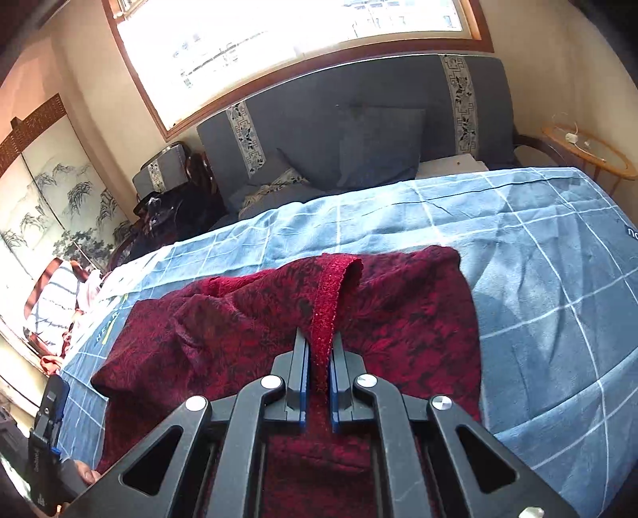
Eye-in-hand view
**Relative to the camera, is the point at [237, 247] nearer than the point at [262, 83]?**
Yes

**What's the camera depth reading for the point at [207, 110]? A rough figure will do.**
About 110 cm

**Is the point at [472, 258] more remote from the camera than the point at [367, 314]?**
Yes

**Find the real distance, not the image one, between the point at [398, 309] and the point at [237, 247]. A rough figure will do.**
About 29 cm

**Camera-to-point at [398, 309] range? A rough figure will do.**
About 17 cm

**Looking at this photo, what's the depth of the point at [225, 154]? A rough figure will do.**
About 113 cm

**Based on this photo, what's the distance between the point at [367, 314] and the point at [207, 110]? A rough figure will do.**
About 150 cm

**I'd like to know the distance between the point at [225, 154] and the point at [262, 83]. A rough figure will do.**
About 43 cm

